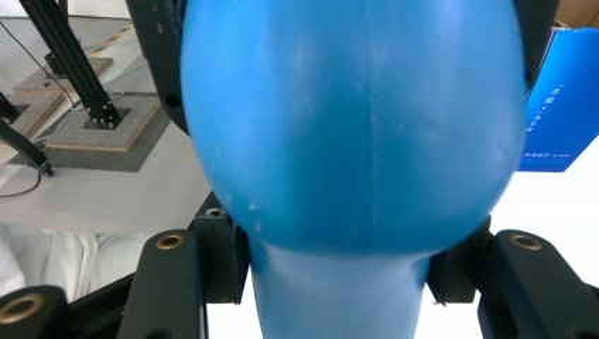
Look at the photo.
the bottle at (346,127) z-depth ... 4cm
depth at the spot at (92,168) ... 130cm
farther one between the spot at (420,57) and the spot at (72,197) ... The spot at (72,197)
